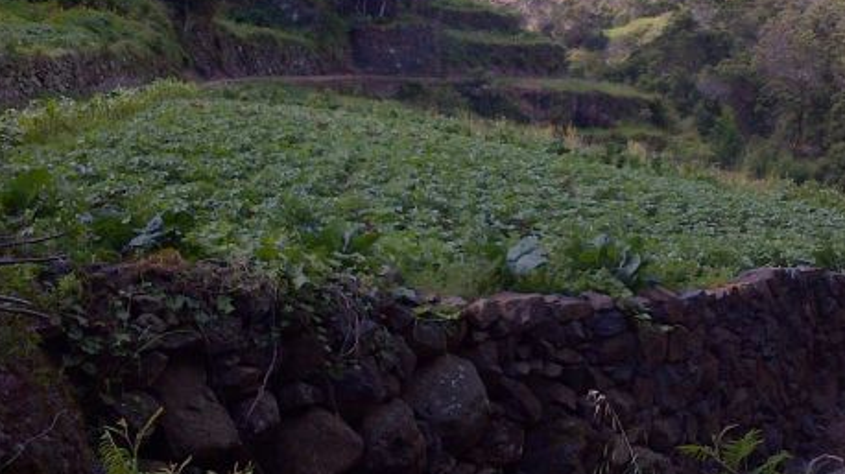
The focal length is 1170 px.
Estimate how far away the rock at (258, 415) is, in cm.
528.9
